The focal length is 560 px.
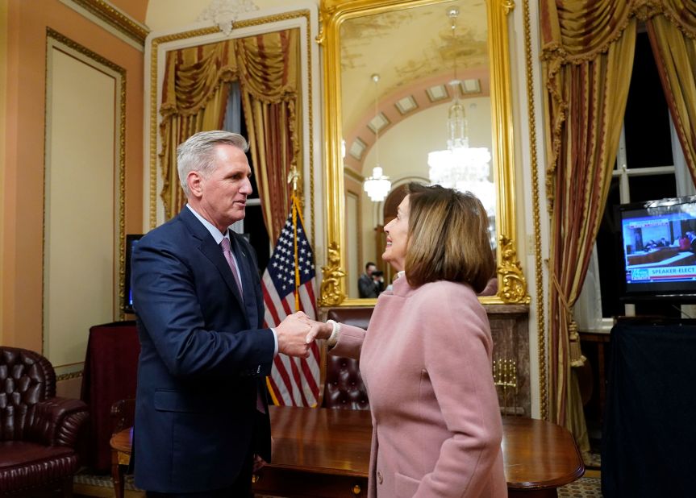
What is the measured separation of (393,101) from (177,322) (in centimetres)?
353

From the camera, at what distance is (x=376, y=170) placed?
15.3 feet

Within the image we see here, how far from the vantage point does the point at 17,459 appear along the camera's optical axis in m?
3.11

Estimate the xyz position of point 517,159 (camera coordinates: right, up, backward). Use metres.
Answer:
(1.31, 0.70, -4.32)

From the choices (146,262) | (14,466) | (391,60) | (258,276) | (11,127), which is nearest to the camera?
(146,262)

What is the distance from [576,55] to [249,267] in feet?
11.0

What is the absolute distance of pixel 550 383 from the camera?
4105 millimetres

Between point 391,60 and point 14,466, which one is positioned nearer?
point 14,466

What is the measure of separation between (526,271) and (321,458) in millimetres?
2695

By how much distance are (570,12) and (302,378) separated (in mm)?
3477

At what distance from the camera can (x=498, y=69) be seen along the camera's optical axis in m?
4.38

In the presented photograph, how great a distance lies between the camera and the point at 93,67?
4.79 m

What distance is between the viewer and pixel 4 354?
3.70 metres

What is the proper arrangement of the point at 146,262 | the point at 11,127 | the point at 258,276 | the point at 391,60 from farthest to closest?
the point at 391,60
the point at 11,127
the point at 258,276
the point at 146,262

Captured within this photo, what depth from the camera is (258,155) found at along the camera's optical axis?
4.95 meters

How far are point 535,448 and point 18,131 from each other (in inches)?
157

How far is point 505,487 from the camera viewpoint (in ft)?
4.52

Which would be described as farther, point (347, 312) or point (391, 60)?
point (391, 60)

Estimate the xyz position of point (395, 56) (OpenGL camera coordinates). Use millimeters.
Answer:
(404, 1640, -4750)

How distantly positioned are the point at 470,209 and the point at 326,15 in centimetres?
397

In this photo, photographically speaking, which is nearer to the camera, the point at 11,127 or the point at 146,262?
the point at 146,262

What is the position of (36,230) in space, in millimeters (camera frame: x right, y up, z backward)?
(-2311, 135, -4152)

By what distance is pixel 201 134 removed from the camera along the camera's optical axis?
2.01m
